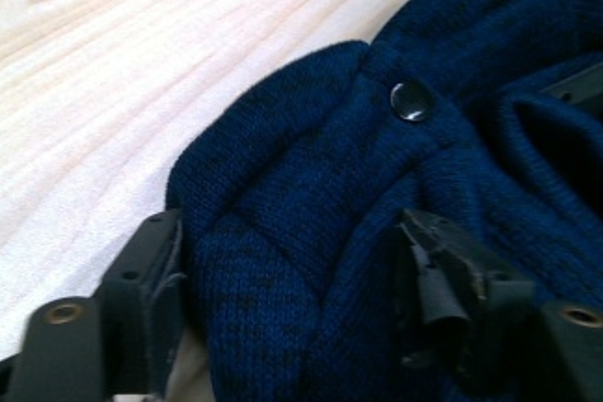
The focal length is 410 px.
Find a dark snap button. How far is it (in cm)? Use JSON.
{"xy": [408, 99], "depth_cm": 10.4}
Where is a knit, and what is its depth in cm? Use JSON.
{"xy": [311, 227], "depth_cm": 9.1}
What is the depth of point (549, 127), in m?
0.101
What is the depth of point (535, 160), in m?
0.097
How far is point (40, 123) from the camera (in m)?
0.122
